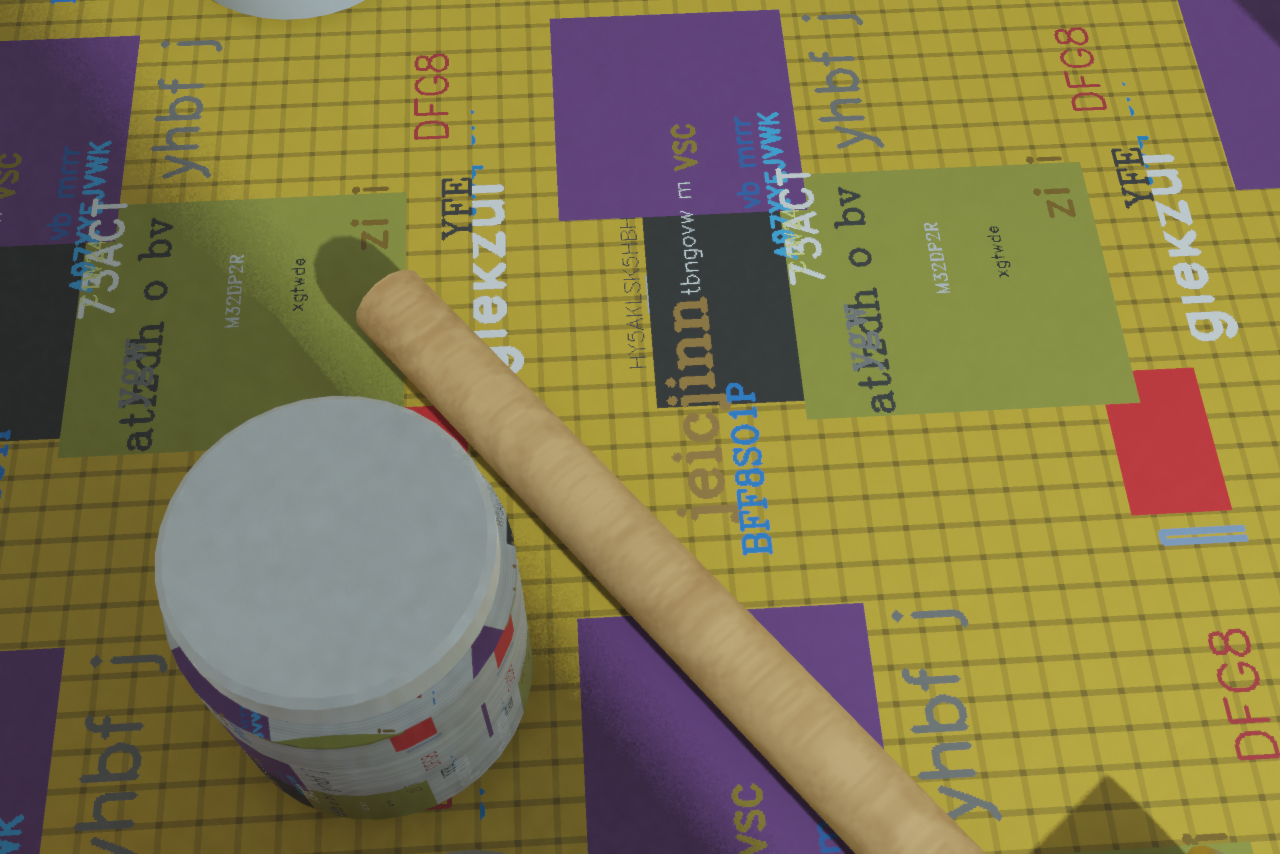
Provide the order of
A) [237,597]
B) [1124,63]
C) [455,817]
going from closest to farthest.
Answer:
[237,597] → [455,817] → [1124,63]

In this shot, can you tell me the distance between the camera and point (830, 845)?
0.400 metres

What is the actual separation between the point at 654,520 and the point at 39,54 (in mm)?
290

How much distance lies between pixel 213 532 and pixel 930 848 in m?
0.194

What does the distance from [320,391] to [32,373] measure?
0.300 feet

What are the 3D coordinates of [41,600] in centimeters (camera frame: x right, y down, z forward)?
(-17.4, 5.1, 43.1)

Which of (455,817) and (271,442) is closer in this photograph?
(271,442)

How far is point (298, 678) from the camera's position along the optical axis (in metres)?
0.321

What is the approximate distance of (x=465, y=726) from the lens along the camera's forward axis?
1.184 ft

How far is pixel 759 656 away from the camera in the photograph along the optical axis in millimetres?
398

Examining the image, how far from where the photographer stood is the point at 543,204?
0.498 m

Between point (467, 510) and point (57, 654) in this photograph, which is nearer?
point (467, 510)

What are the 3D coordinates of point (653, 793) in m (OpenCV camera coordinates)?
(0.004, 0.101, 0.406)

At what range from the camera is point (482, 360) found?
44.2cm

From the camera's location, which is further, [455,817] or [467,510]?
[455,817]

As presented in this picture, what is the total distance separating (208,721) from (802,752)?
0.166 meters

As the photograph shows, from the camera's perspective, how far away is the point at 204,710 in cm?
41.6

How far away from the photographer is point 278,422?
13.79 inches

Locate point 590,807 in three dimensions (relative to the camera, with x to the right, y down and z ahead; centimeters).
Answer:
(-1.4, 10.4, 40.4)

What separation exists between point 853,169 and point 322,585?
0.258m

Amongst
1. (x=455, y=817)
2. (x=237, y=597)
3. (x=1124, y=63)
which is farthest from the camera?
(x=1124, y=63)

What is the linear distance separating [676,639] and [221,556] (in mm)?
130

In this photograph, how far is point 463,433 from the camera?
0.441m
